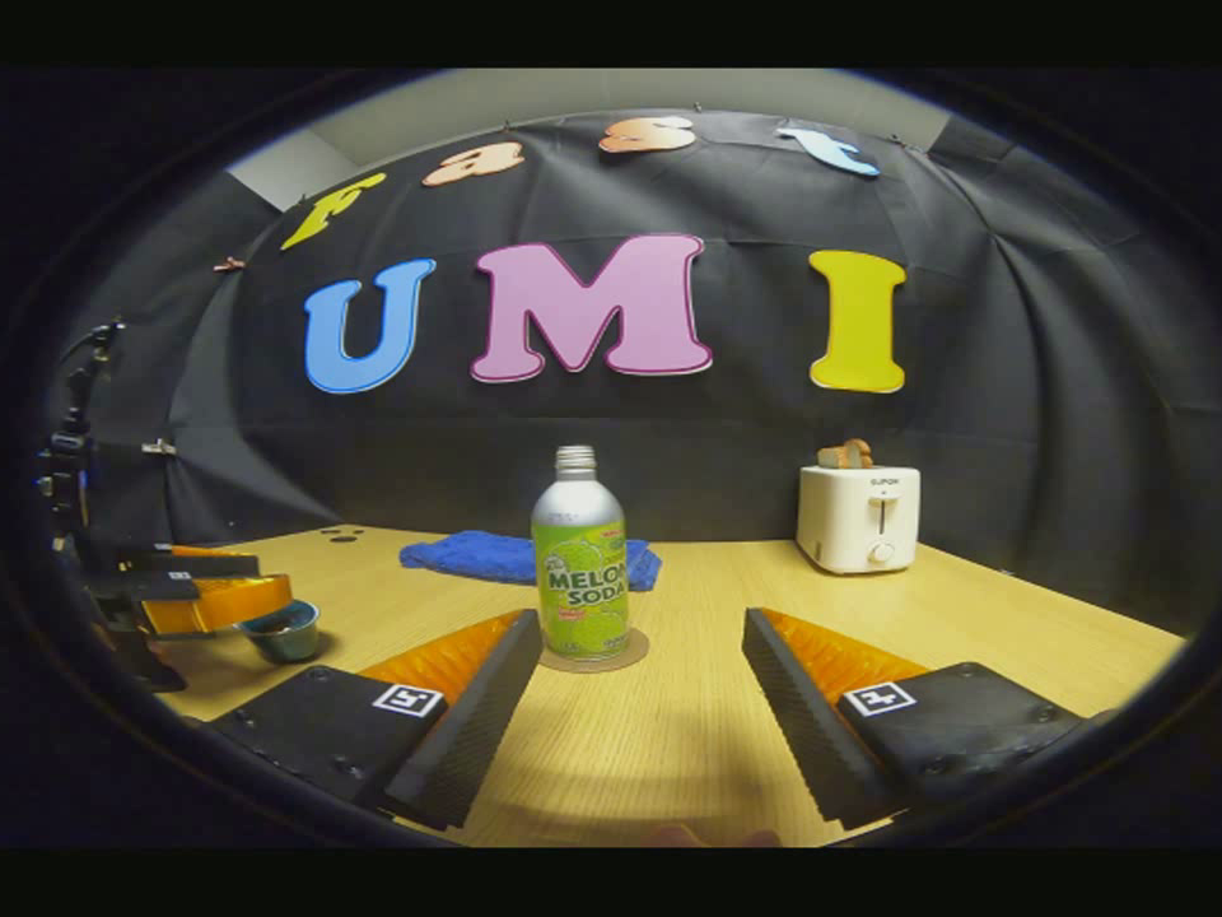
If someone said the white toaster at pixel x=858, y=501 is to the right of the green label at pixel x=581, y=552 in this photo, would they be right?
Yes

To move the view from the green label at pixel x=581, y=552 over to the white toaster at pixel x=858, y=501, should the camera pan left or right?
Right

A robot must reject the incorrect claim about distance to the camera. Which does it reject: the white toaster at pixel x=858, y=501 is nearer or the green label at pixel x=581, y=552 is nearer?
The white toaster is nearer

